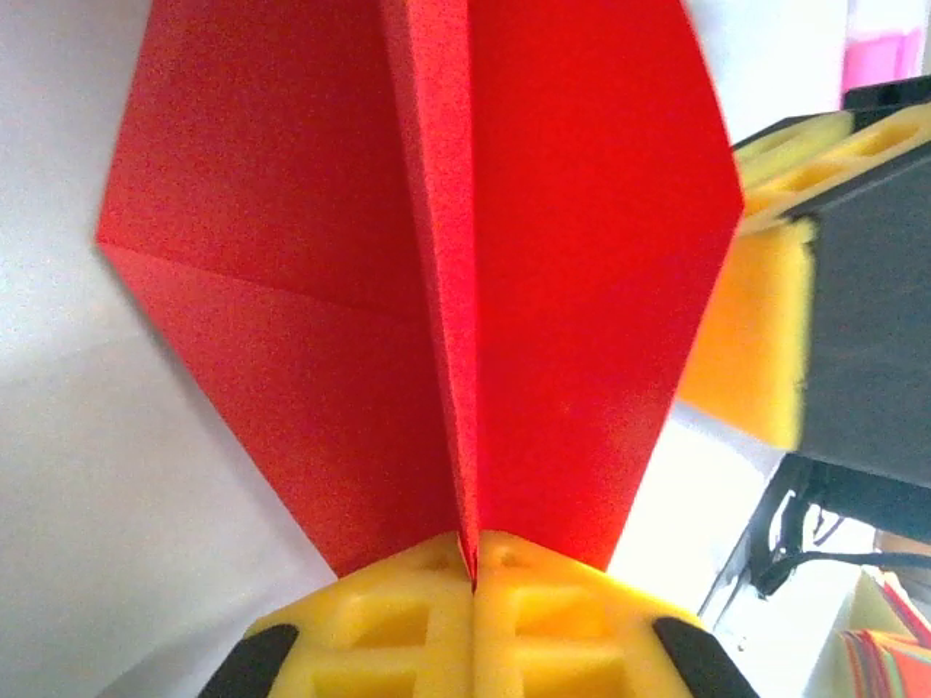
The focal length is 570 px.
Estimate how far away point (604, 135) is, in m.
0.071
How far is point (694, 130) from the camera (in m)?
0.070
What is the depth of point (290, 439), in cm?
8.5
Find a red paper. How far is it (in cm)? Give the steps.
Location: (296, 250)
Endpoints: (128, 287), (710, 287)
Size in pixels = 710 − 128 = 582 px
True size ≈ 7.6 cm
Depth = focal length × true size ÷ size in pixels = 570 × 7.6 ÷ 582 = 7.4 cm
